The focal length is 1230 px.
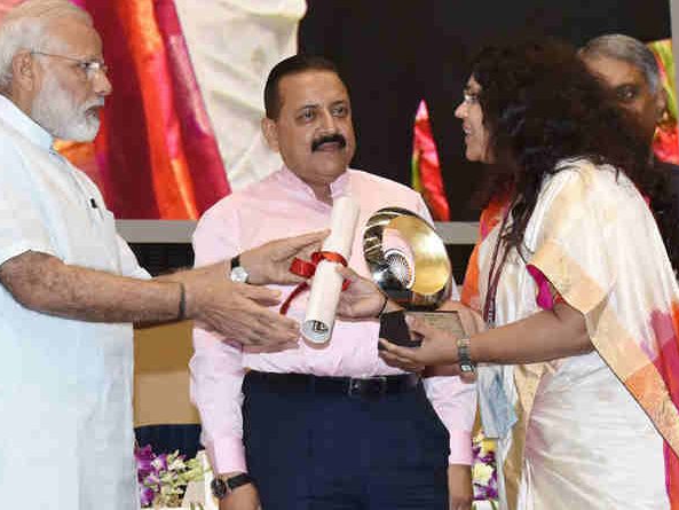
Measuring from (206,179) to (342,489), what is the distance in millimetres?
2166

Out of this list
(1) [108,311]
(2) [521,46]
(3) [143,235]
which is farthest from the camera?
(3) [143,235]

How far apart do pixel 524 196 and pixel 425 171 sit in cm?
244

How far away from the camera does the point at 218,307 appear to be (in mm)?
2465

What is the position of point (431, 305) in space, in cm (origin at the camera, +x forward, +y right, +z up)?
(287, 21, -12)

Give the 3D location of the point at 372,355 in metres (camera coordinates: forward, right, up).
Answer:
(3.07, 0.08, -0.25)

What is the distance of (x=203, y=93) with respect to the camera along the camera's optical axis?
4913 millimetres

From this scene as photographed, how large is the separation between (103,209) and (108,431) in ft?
1.65

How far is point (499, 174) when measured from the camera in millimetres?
2800

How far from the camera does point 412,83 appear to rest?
5151 millimetres

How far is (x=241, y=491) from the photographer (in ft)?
9.95

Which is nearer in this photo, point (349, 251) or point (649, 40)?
point (349, 251)

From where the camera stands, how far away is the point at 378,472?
2.96 m

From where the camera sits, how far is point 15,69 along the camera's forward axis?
2.71 metres

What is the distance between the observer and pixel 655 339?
2.57m

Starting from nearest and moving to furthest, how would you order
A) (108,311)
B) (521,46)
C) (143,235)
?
(108,311), (521,46), (143,235)

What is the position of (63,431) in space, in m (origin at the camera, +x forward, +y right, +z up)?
(2.42, -0.55, -0.35)

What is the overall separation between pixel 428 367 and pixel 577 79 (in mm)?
895

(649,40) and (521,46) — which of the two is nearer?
(521,46)

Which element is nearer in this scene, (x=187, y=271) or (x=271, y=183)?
(x=187, y=271)

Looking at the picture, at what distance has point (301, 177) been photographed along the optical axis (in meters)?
3.39

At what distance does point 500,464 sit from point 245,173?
2367mm

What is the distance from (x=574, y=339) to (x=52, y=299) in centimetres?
106
